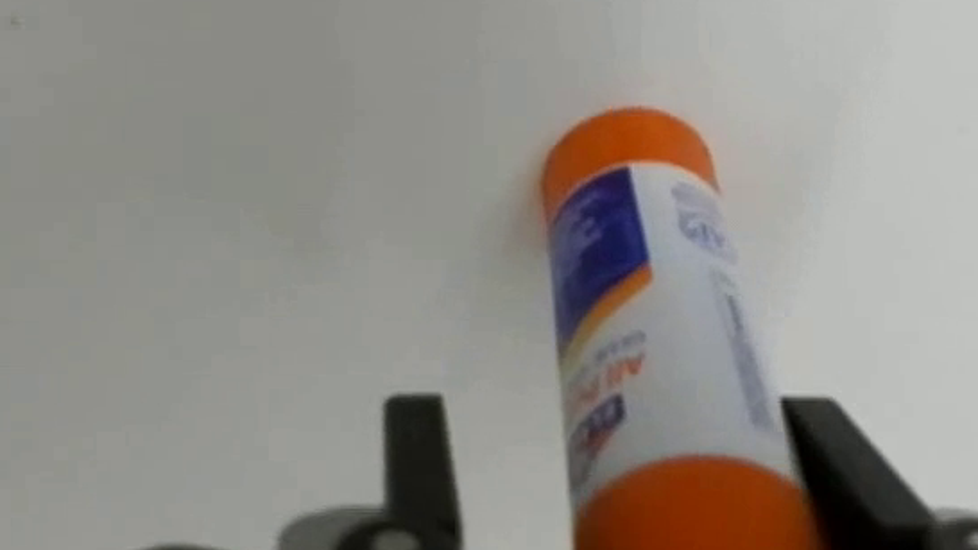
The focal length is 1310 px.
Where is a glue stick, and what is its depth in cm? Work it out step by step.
Location: (686, 405)
Edge pixels: (568, 467), (786, 428)
Span in pixels = sqrt((786 - 568)^2 + (467 - 428)^2) = 221 px
Actual span ≈ 2.5 cm
Distance = focal length * actual span / span in pixels = 1310 * 2.5 / 221 = 14.8 cm
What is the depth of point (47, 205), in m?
0.220
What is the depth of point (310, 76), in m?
0.203
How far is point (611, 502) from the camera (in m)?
0.146
